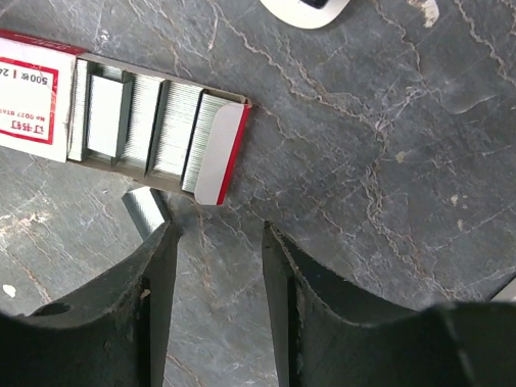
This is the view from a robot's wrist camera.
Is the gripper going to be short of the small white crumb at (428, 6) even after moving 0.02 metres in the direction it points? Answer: Yep
